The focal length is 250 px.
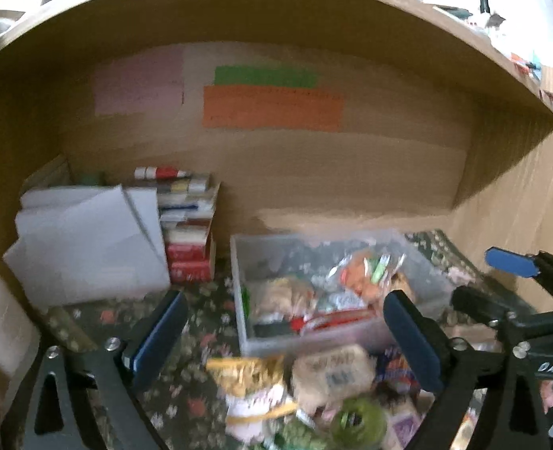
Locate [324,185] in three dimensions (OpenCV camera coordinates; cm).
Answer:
(8.0, -6.5, 39.8)

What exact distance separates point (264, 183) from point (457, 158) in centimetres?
40.7

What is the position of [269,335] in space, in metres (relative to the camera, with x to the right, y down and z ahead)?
(-0.009, 0.127, 0.262)

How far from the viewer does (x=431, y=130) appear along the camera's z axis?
1.195 feet

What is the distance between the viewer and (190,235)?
11.53 inches

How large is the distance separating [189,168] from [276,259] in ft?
0.61

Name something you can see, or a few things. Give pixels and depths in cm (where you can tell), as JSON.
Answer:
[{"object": "yellow packet", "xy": [246, 372], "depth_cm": 17.4}, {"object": "beige packet", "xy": [333, 369], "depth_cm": 19.6}, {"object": "green jar", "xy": [360, 420], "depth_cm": 13.7}, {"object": "clear plastic bin", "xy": [240, 281]}]

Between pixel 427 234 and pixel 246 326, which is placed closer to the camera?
pixel 246 326

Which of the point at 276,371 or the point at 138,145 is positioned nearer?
the point at 276,371

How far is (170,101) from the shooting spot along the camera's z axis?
290mm

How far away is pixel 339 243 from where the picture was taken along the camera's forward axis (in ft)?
1.14

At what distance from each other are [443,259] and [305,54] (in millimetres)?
444

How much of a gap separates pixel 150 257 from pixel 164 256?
18 millimetres

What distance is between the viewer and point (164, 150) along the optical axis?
32.6 centimetres

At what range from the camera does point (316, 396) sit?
0.17m

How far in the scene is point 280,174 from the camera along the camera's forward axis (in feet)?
1.24

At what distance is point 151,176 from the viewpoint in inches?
12.67
